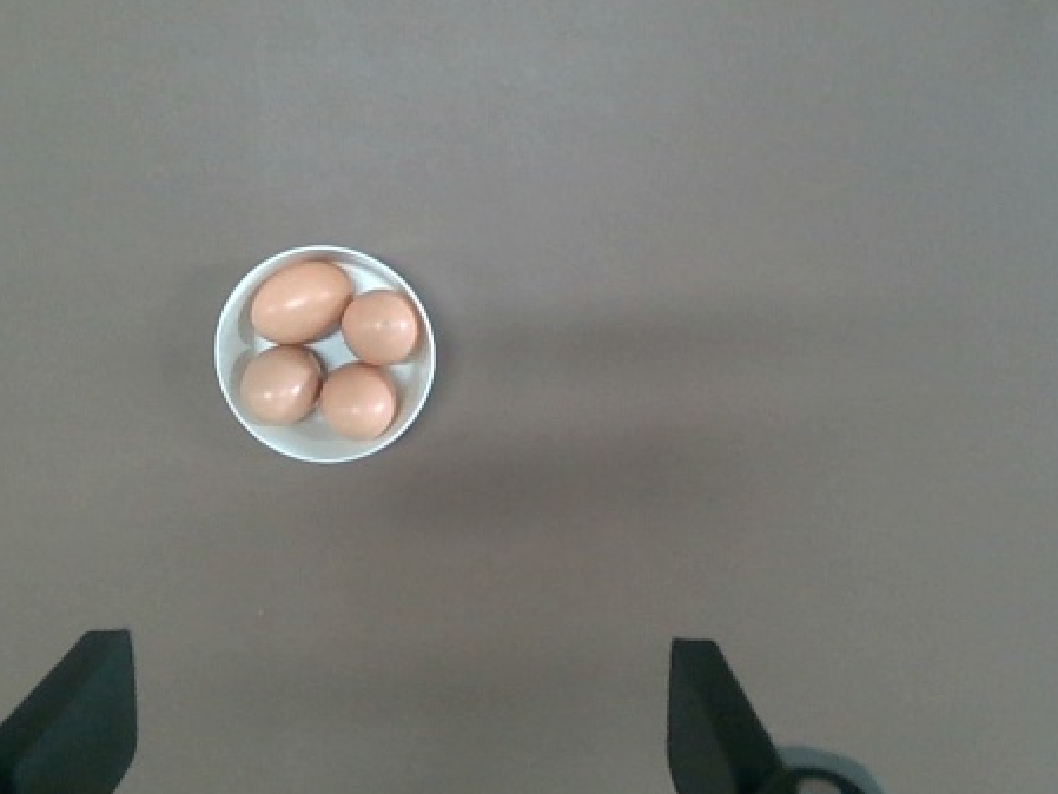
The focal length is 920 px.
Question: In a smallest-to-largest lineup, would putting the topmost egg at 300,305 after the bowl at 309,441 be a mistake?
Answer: yes

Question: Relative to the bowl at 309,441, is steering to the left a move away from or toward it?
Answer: toward

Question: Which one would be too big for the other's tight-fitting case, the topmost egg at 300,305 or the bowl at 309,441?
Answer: the bowl

